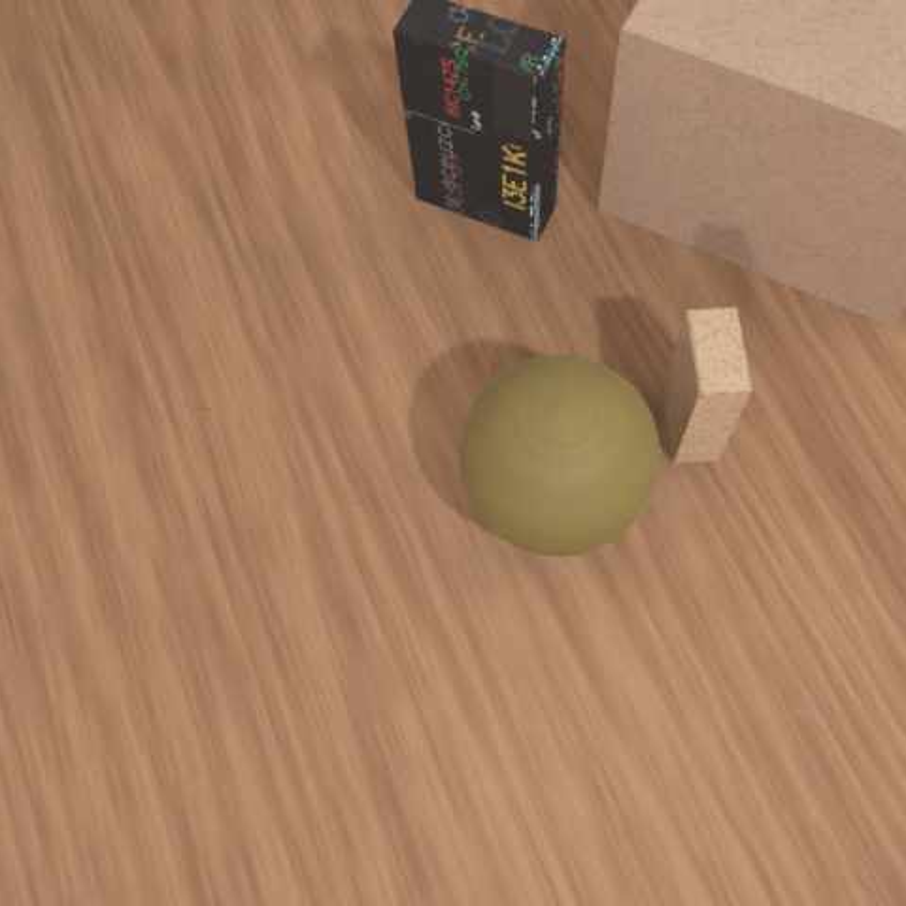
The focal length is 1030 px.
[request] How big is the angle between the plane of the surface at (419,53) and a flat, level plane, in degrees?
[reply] 90
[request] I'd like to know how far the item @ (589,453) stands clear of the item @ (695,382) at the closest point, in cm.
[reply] 1.0
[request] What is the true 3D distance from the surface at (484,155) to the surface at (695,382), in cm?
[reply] 10.3
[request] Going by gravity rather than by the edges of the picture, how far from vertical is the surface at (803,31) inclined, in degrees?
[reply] 90
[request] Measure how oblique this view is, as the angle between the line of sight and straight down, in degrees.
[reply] 23
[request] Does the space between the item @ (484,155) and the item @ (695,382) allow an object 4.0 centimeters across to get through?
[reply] Yes.
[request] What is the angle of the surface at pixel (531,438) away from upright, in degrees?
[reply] 68
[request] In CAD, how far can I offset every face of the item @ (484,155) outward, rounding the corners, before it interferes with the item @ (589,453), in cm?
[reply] 6.2
